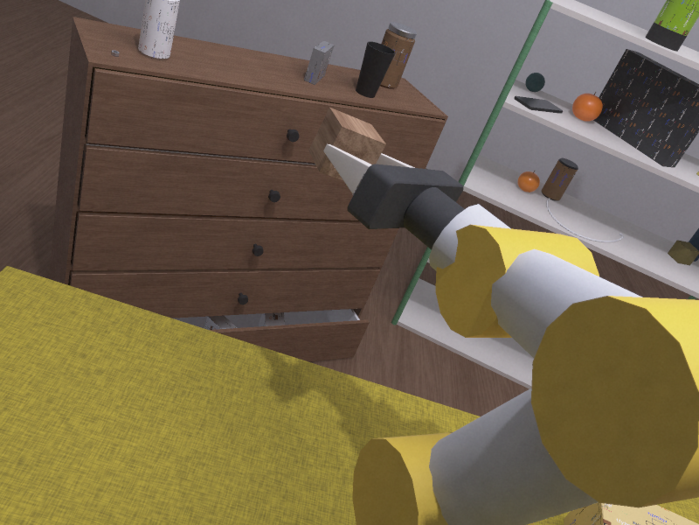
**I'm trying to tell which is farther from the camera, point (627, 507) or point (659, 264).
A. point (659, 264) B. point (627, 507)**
A

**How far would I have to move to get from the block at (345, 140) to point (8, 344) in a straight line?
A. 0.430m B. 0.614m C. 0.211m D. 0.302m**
A

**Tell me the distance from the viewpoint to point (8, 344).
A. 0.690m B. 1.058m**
A

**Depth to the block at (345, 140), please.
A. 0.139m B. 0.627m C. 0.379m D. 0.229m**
B

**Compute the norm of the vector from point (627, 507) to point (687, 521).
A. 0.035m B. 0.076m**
B

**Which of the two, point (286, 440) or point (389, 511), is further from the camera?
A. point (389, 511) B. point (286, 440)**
B

